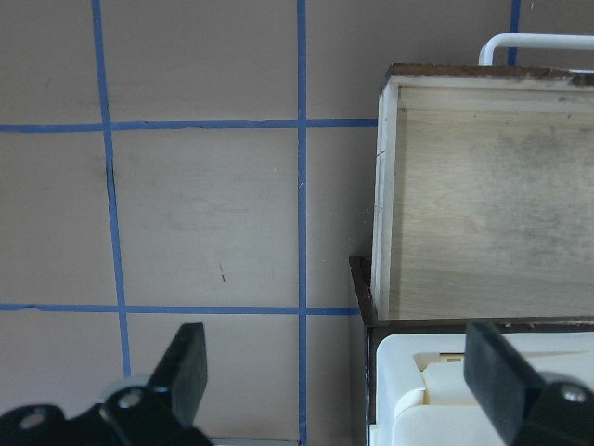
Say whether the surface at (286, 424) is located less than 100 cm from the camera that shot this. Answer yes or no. Yes
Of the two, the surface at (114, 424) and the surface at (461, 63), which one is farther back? The surface at (461, 63)
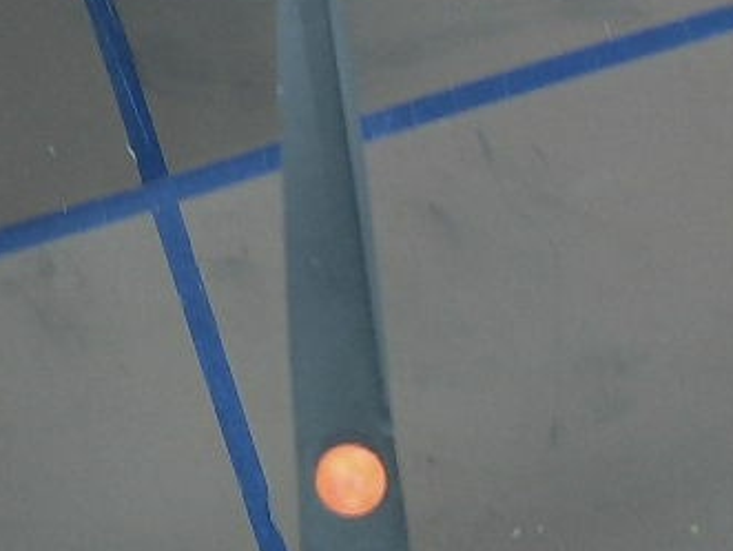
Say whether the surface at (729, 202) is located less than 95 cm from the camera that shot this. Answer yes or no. Yes
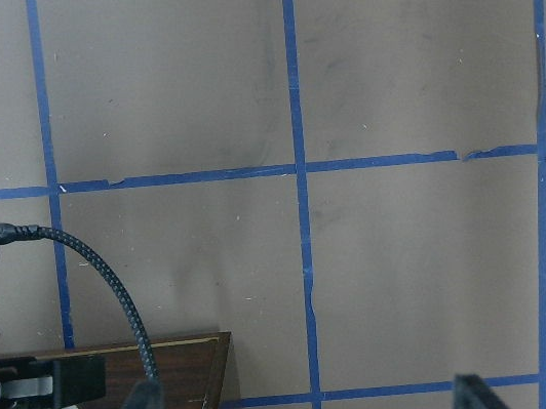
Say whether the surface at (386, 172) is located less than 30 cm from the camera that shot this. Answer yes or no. No
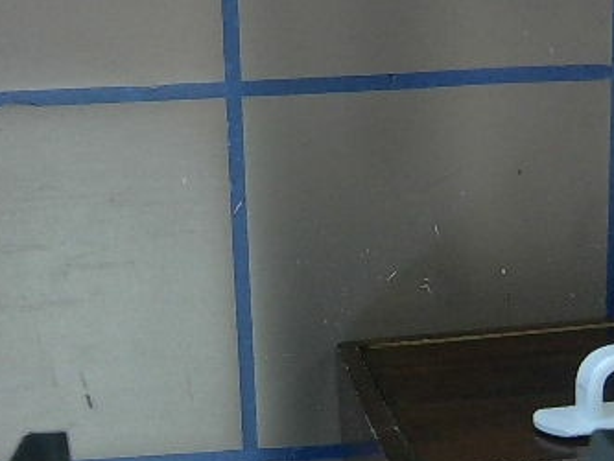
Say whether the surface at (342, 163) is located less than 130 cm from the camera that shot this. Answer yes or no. Yes
